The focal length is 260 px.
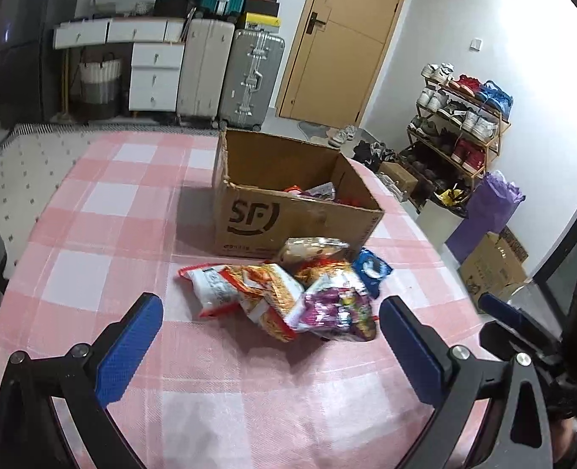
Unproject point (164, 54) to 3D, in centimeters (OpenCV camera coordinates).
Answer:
(-102.0, -149.6, 161.4)

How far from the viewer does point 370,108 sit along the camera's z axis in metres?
3.419

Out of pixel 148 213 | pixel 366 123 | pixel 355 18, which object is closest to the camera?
pixel 148 213

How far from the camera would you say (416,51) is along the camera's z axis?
7.799 ft

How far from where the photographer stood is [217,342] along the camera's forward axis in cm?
28.8

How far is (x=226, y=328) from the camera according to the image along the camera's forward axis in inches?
12.08

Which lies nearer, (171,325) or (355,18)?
(171,325)

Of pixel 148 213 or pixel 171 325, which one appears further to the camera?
pixel 148 213

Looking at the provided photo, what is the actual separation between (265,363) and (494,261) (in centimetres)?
172.9

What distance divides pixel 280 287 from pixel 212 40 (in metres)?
2.260

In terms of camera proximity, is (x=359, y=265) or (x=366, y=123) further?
(x=366, y=123)

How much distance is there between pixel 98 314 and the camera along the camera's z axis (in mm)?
254

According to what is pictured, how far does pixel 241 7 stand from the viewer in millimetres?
1603

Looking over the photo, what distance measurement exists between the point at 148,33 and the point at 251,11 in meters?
0.947

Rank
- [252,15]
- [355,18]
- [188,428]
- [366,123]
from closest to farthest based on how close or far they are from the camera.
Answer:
[188,428] < [252,15] < [355,18] < [366,123]

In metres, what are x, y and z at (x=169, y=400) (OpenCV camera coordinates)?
(-0.121, 0.177, 0.214)

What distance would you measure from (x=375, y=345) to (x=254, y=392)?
195 mm

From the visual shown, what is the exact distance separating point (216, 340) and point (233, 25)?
91.58 inches

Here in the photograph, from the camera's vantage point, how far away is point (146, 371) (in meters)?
0.230

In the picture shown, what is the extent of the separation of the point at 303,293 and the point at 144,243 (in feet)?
0.846

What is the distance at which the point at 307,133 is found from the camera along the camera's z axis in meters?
2.878

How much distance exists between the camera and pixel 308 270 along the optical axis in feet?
1.169

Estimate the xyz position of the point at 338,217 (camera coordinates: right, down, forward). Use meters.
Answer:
(0.073, -0.024, 0.372)
